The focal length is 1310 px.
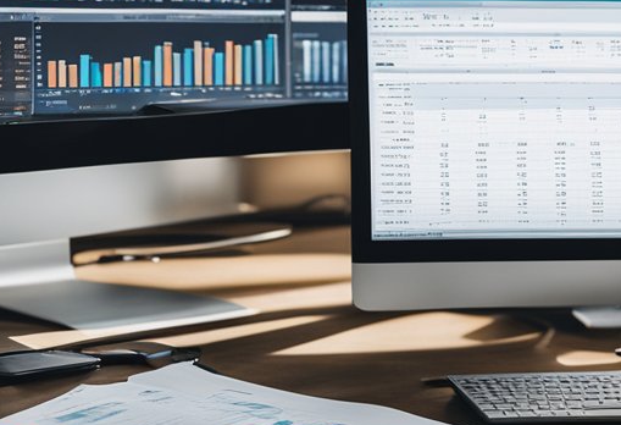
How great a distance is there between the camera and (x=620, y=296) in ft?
3.73

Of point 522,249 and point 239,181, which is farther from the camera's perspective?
point 239,181

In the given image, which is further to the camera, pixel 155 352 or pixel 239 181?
pixel 239 181

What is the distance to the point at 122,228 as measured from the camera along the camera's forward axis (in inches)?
51.0

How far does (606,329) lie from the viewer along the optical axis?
1254mm

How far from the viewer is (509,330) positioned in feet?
4.14

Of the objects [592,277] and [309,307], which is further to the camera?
[309,307]

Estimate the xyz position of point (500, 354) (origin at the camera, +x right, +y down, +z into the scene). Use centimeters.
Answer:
(17, 13, 115)

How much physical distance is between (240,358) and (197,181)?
0.27m

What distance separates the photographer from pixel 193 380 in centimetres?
104

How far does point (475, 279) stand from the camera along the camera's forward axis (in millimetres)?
1130

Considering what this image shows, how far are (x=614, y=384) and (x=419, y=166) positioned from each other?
0.28m

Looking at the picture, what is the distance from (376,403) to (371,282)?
17 centimetres

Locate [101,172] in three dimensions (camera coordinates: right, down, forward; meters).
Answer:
(-0.20, -0.04, 1.27)

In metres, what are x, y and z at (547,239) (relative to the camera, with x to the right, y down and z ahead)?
(0.21, 0.02, 1.14)

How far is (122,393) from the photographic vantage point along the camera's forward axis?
39.1 inches

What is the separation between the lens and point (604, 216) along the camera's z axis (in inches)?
44.9

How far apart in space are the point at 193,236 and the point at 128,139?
471 millimetres

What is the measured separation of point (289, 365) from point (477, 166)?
9.3 inches

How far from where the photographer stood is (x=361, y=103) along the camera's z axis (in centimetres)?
114

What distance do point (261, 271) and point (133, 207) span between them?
29 centimetres
